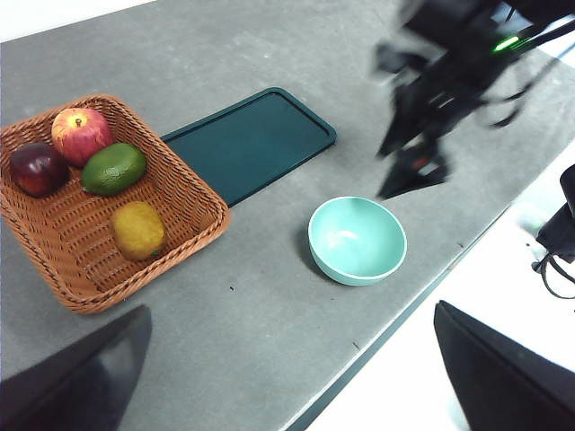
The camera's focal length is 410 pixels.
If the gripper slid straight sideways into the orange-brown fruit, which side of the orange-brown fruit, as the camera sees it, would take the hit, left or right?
Right.
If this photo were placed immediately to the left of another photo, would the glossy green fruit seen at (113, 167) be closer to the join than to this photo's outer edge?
No.
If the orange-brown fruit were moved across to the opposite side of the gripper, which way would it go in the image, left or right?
Right.
